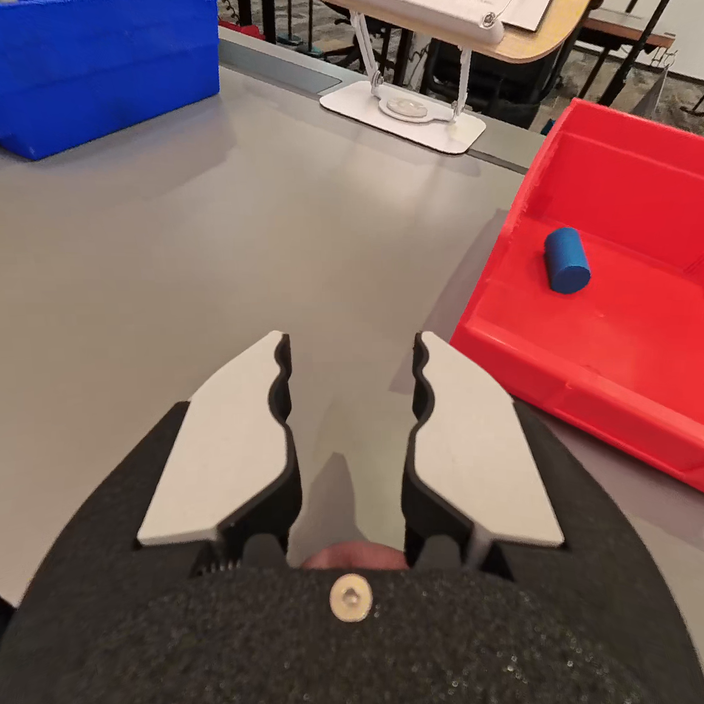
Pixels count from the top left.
### hey which is further back, pixel (21, 161) or pixel (13, 280)
(A) pixel (13, 280)
(B) pixel (21, 161)
B

### Camera distance of pixel (154, 297)?
(A) 24.2 centimetres
(B) 93.2 centimetres
(C) 47.5 centimetres
(D) 183.0 centimetres
A

### Estimate the camera's range to pixel (691, 321).
(A) 62.3 centimetres
(B) 129.1 centimetres
(C) 30.1 centimetres
(D) 267.4 centimetres
C

